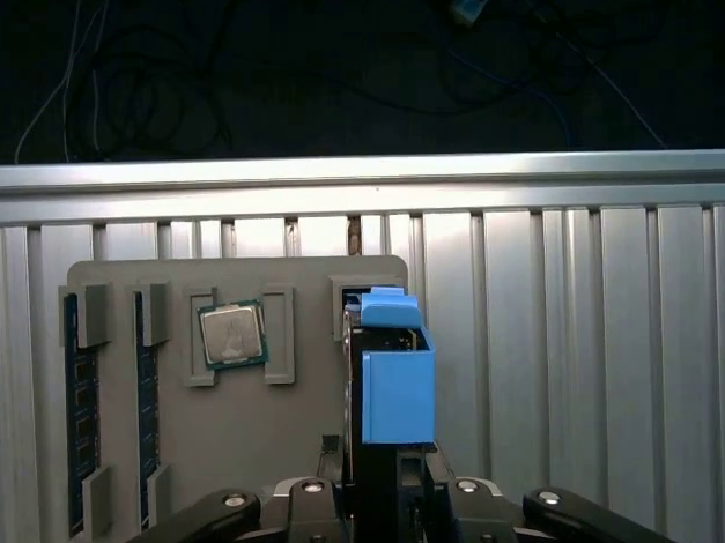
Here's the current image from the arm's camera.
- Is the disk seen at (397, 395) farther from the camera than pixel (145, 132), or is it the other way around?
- pixel (145, 132)
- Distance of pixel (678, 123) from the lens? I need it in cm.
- 117.3 cm
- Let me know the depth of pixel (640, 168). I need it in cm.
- 30.3 cm
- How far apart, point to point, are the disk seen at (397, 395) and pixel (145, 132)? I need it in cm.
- 116.5 cm
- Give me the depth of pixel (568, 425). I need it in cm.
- 30.2 cm
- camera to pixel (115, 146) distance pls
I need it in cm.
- 109.1 cm
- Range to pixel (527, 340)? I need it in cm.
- 30.1 cm
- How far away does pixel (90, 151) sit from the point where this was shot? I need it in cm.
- 109.0 cm
